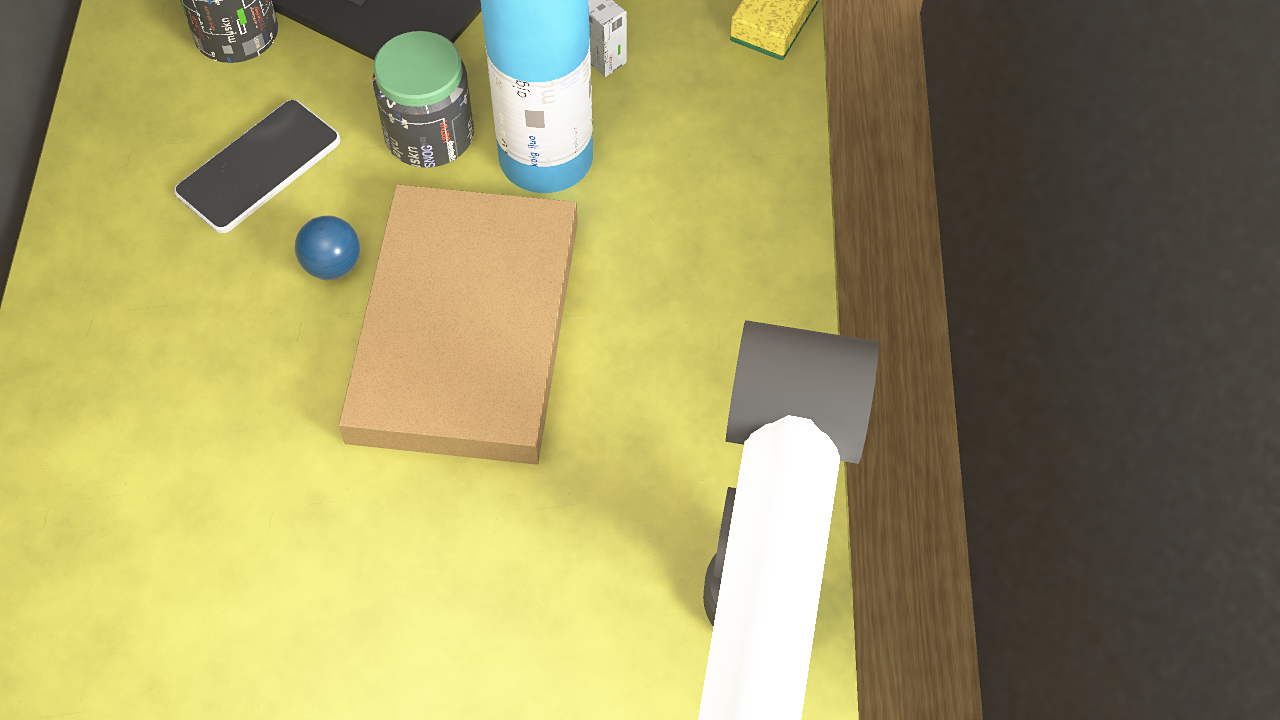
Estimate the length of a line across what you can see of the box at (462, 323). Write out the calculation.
Real span ≈ 16.6 cm
Edges: (366, 307), (558, 339)
Span in the image = √((558 − 366)² + (339 − 307)²) = 195 px
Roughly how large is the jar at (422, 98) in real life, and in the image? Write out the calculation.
Real span ≈ 12.2 cm
Edges: (413, 31), (432, 166)
Span in the image = √((432 − 413)² + (166 − 31)²) = 136 px
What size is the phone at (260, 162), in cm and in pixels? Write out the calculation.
Real span ≈ 14.7 cm
Edges: (195, 213), (318, 117)
Span in the image = √((318 − 195)² + (213 − 117)²) = 156 px
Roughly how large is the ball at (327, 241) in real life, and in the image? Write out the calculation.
Real span ≈ 5.5 cm
Edges: (327, 215), (327, 279)
Span in the image = 279 − 215 = 64 px
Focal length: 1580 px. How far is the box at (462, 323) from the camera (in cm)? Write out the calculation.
Depth = focal length × real span / span in the image = 1580 × 16.6 / 195 = 134.5 cm
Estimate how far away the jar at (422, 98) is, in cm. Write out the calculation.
Depth = focal length × real span / span in the image = 1580 × 12.2 / 136 = 141.7 cm
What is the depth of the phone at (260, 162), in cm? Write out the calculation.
Depth = focal length × real span / span in the image = 1580 × 14.7 / 156 = 148.9 cm
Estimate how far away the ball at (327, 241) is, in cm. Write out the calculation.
Depth = focal length × real span / span in the image = 1580 × 5.5 / 64 = 135.8 cm
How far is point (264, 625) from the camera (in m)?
1.233
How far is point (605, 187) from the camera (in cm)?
144.8
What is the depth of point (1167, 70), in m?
1.329
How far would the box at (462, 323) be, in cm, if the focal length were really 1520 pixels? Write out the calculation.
Depth = focal length × real span / span in the image = 1520 × 16.6 / 195 = 129.4 cm
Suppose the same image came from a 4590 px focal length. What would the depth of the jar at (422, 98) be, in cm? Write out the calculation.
Depth = focal length × real span / span in the image = 4590 × 12.2 / 136 = 411.8 cm
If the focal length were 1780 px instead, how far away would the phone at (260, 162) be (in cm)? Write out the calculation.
Depth = focal length × real span / span in the image = 1780 × 14.7 / 156 = 167.7 cm
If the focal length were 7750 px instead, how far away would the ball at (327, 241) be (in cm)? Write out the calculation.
Depth = focal length × real span / span in the image = 7750 × 5.5 / 64 = 666.0 cm
